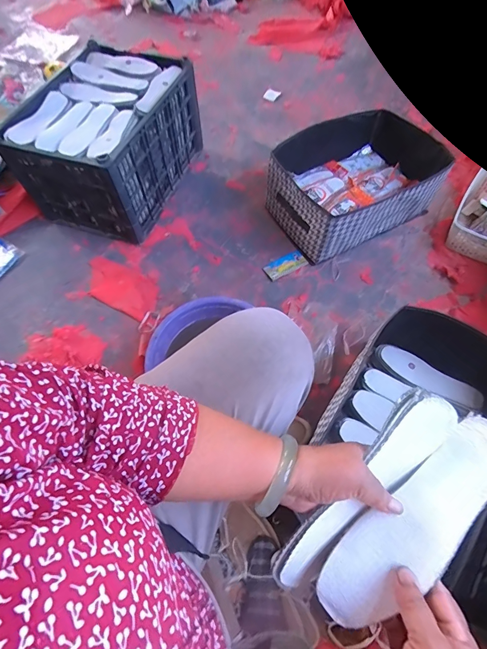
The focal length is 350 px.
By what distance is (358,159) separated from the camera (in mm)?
1121

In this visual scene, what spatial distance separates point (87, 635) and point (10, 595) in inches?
1.73

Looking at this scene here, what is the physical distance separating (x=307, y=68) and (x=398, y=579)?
179.4cm

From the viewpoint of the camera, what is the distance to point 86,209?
3.336ft

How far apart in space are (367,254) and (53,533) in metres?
0.98

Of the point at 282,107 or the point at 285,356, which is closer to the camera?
the point at 285,356

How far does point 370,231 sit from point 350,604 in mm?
872

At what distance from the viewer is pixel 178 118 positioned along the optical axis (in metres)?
1.04

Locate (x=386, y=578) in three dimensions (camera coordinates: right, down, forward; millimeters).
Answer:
(125, 222, 305)

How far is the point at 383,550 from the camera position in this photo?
31.6cm

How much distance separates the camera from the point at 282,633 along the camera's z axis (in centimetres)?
58.0

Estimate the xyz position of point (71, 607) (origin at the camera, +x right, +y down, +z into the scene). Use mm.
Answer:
(-83, 136, 168)

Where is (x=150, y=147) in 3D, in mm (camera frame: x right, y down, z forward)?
(-253, -483, 952)

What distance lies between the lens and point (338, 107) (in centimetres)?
147.1

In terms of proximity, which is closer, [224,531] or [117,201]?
[224,531]

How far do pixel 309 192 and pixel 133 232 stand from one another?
0.53 m

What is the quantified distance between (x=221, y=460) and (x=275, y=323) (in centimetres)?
14.8

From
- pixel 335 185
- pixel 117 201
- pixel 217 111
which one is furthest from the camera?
pixel 217 111

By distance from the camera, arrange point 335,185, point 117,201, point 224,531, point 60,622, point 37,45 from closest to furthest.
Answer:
point 60,622
point 224,531
point 117,201
point 335,185
point 37,45

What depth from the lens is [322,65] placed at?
1.51 meters

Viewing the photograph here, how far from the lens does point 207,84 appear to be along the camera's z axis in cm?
143.3

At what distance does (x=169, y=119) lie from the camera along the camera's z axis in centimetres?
100.1

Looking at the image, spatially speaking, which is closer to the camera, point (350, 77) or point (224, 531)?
point (224, 531)
